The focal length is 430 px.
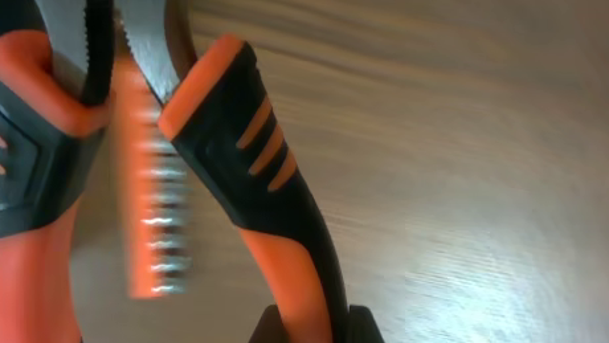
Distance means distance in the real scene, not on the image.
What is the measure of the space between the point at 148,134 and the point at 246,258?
0.079 m

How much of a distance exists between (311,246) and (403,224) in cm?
14.6

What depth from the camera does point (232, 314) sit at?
0.234m

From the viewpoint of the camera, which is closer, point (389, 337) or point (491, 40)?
point (491, 40)

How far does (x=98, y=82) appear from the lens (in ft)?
0.226

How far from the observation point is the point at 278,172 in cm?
7.0

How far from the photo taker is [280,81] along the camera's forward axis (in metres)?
0.198

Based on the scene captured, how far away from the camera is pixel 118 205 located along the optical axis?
221 mm

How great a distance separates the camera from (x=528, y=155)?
0.198 metres

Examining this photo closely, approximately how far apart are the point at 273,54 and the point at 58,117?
138mm

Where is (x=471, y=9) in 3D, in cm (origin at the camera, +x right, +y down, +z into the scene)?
(7.2, -7.0, 18.3)

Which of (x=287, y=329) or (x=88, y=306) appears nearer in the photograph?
(x=287, y=329)

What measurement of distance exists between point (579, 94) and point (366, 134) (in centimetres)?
9.7

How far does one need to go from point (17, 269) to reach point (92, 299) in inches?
7.37

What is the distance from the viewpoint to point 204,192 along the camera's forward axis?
0.216 m

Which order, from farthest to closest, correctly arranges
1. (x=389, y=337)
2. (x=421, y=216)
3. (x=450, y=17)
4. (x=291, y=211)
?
(x=389, y=337) > (x=421, y=216) > (x=450, y=17) > (x=291, y=211)

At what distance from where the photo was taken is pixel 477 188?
20.4 centimetres

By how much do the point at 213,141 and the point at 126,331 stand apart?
0.718 ft

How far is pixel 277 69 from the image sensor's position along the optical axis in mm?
196

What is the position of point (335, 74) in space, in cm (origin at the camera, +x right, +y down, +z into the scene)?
(1.4, -4.4, 19.5)

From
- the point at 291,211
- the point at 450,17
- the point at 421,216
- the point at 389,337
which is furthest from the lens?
the point at 389,337

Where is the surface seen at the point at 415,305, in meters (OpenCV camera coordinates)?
(0.058, 0.070, 0.224)

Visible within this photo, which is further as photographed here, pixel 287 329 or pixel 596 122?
pixel 596 122
